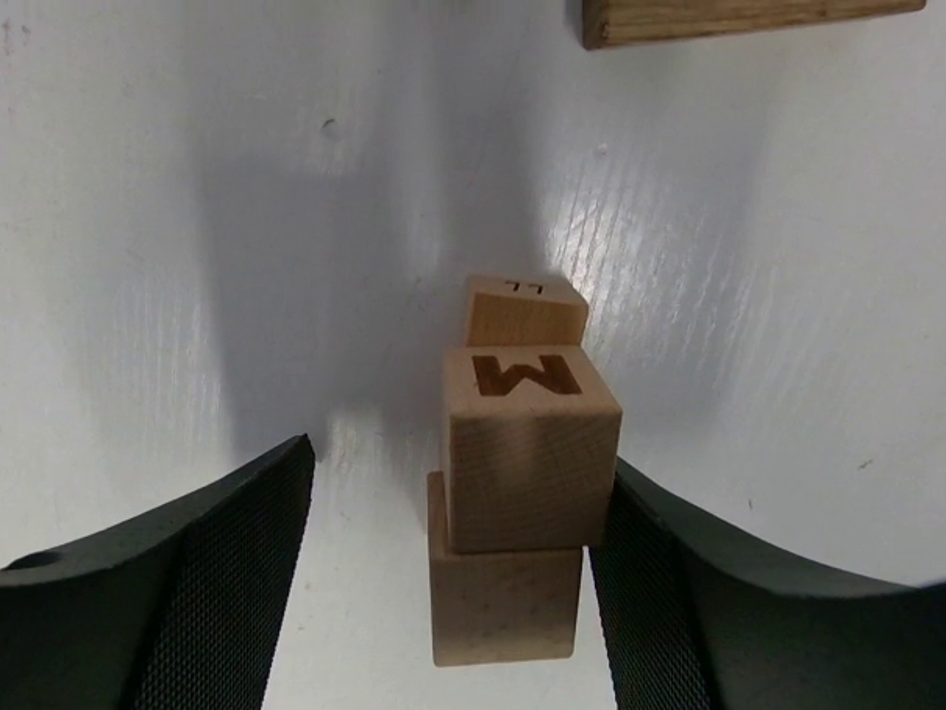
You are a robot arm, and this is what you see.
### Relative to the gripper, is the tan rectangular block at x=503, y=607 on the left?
No.

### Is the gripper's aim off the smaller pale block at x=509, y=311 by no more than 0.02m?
No.

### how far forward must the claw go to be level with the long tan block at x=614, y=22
3.4cm.

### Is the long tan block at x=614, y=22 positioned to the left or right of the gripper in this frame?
Right.

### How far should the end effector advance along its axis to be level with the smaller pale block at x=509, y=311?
1.0cm.

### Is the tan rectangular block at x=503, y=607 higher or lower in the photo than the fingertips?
Lower.

